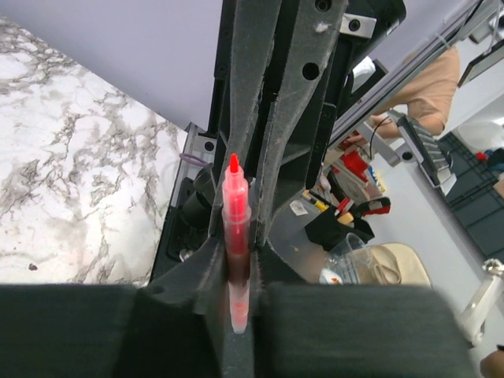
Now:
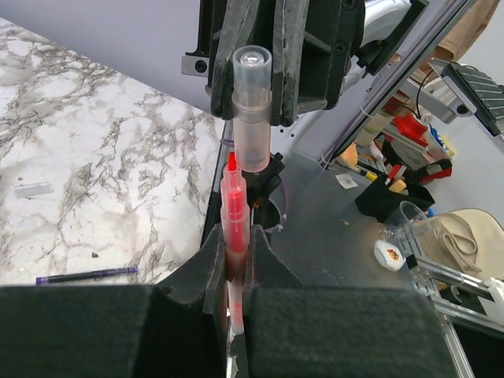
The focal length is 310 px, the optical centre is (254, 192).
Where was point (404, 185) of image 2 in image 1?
[351, 218]
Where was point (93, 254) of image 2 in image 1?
[31, 266]
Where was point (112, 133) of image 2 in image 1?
[65, 129]
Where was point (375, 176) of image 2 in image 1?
[324, 206]
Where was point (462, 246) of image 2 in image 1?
[389, 277]
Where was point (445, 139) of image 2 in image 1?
[378, 176]
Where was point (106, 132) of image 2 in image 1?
[59, 128]
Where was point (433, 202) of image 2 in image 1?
[373, 236]
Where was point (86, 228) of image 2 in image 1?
[25, 235]
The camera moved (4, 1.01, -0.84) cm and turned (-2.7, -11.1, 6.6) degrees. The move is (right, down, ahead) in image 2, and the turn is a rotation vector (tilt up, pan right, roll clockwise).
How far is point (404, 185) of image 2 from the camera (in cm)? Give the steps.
Match in image 1: (351, 218)
Lens distortion: small
Without the rotation = (351, 218) rotated by (2.7, 11.1, -6.6) degrees = (423, 189)
Disparity in x = 423 - 404 = 19 px
Pixels from centre = 423 - 254 = 169 px
Depth = (focal length * move right - pixels from centre * move ahead) / disparity = (310 * 4 - 169 * (-0.84)) / 19 = (1240 - (-141.96)) / 19 = 1381.96 / 19 = 72.7 cm
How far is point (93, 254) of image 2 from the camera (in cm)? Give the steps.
Match in image 1: (31, 266)
Lens distortion: small
Without the rotation = (31, 266) rotated by (2.7, 11.1, -6.6) degrees = (121, 263)
Disparity in x = 121 - 93 = 28 px
Pixels from centre = 121 - 254 = -133 px
Depth = (focal length * move right - pixels from centre * move ahead) / disparity = (310 * 4 - (-133) * (-0.84)) / 28 = (1240 - 111.72) / 28 = 1128.28 / 28 = 40.3 cm
